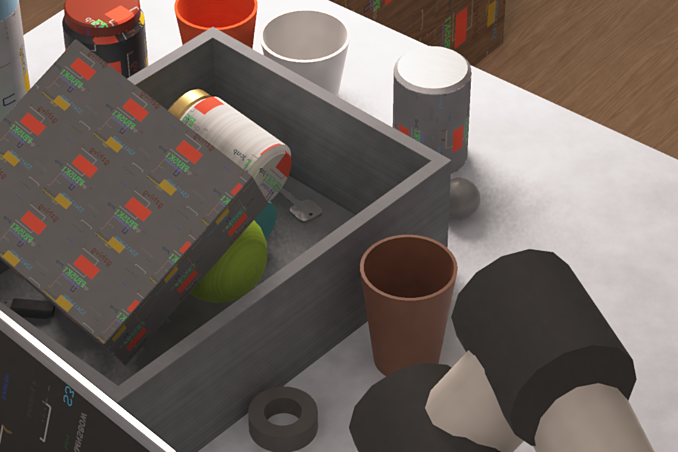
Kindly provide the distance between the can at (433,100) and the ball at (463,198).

0.3 feet

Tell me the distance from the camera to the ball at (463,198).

6.1 feet

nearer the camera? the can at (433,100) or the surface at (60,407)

the surface at (60,407)

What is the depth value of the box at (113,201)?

5.4 feet

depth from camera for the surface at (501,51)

11.8 feet

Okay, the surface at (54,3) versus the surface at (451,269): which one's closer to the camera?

the surface at (451,269)

